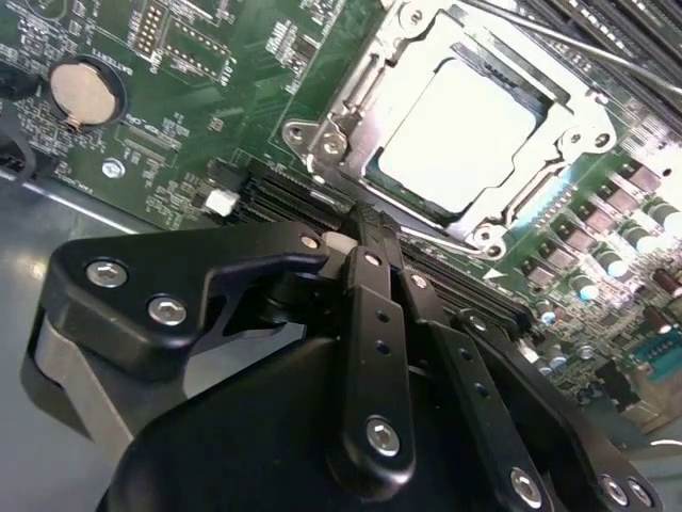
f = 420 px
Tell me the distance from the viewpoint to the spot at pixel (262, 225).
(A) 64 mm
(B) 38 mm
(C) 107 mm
C
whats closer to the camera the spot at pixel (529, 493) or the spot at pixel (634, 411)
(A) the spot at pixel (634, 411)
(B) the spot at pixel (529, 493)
B
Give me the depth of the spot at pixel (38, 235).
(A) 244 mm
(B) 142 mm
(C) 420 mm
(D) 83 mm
B
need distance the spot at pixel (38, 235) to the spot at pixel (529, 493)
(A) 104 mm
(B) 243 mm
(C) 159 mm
C
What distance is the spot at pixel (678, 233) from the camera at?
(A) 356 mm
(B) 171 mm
B
